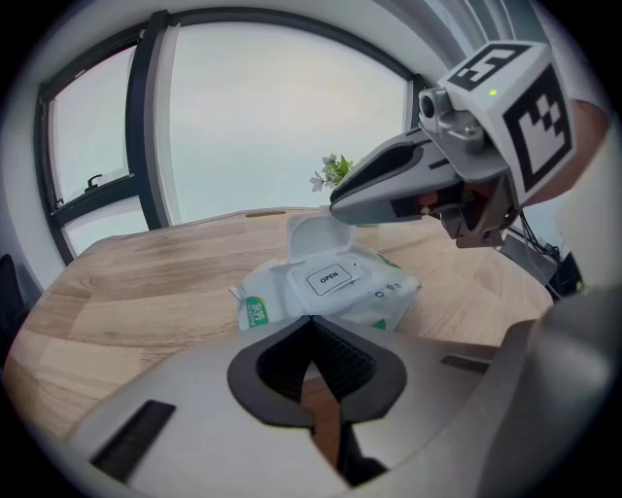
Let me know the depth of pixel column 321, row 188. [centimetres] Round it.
41 centimetres, roughly.

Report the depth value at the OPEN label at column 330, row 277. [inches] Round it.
I'd say 6 inches.

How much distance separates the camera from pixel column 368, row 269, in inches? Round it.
6 inches or so.

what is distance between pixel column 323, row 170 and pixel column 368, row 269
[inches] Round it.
My estimate is 13 inches.

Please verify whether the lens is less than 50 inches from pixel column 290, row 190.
yes

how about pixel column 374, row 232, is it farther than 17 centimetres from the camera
yes

